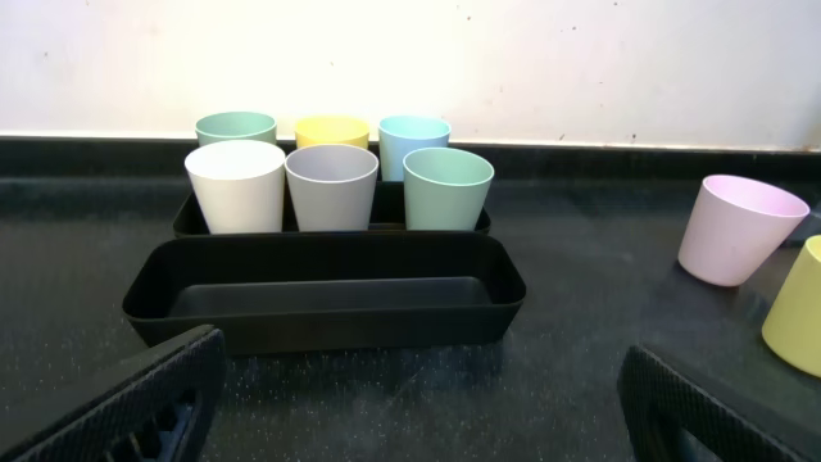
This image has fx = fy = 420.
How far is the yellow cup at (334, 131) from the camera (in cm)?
40.3
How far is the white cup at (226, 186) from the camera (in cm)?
31.5
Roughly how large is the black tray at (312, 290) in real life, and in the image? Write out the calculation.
Physical size ≈ 26.0 cm
Edge pixels: (124, 299), (524, 284)
Size in pixels = √((524 − 124)² + (299 − 284)²) = 400 px
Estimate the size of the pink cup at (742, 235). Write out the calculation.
Physical size ≈ 9.6 cm
Edge pixels: (726, 285), (760, 182)
Size in pixels = √((760 − 726)² + (285 − 182)²) = 108 px
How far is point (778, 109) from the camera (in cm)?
53.3
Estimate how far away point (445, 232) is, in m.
0.323
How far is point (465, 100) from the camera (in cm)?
46.3
